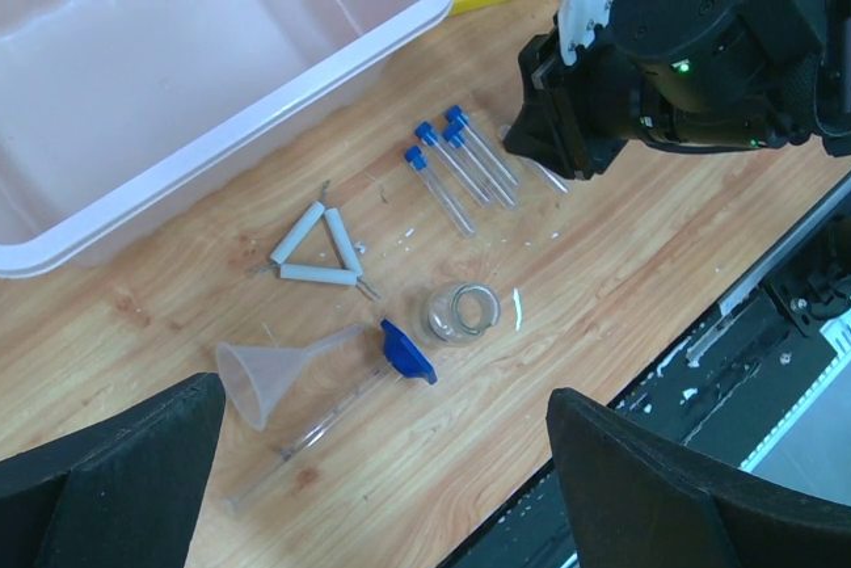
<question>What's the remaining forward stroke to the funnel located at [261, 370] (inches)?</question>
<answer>5.6 in</answer>
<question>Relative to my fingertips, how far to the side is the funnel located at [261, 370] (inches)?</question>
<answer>Left by 3.5 in</answer>
